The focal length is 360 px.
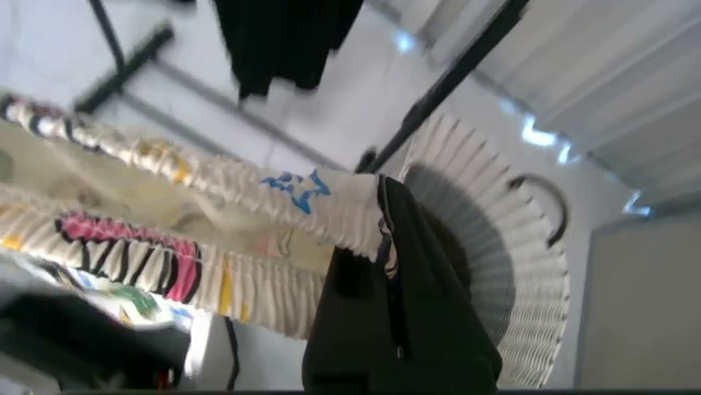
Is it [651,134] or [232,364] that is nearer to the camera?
[232,364]

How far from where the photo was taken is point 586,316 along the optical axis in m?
1.196

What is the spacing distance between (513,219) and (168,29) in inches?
42.62

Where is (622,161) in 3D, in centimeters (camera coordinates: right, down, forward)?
(108.6, -14.4, 139.1)

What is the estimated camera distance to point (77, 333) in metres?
0.582

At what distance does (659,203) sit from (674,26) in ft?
2.514

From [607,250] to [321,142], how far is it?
3.586ft

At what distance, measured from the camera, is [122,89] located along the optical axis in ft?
3.186

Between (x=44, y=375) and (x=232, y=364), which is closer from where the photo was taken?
(x=44, y=375)

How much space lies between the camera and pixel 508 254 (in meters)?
0.798

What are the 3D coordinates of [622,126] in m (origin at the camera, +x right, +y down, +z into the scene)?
(0.950, -0.248, 1.218)

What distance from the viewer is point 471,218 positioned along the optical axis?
34.03 inches

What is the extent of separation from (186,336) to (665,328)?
124.5 centimetres

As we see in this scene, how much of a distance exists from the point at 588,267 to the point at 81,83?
1729 mm

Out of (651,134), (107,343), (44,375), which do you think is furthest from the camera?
(651,134)

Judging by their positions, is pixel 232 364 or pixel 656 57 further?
pixel 656 57

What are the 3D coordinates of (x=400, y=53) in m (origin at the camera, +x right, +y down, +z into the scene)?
(0.195, -0.543, 1.328)

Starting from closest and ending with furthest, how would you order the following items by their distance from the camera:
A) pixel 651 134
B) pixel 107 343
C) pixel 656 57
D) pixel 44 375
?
pixel 44 375 < pixel 107 343 < pixel 656 57 < pixel 651 134

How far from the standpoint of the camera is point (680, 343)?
946 millimetres

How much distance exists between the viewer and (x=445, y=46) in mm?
1279

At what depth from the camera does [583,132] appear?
134.0 cm

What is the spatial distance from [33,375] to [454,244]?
2.810ft

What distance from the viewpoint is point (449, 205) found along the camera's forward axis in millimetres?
892
